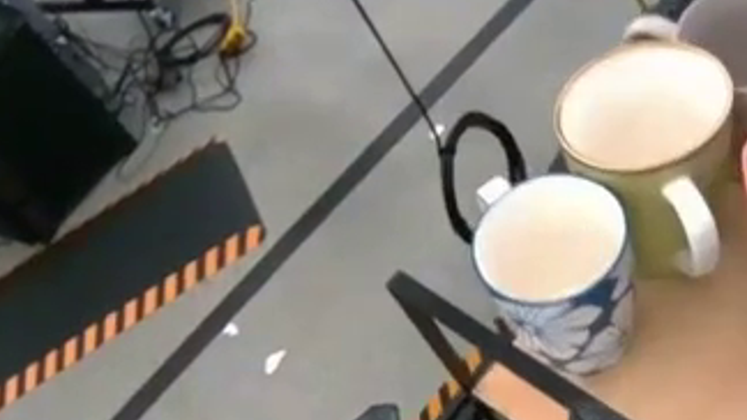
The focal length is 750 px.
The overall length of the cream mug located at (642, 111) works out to 0.126m.
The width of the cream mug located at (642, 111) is 0.084m.
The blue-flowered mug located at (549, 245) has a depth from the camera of 0.393m.
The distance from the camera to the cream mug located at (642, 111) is 0.402m.
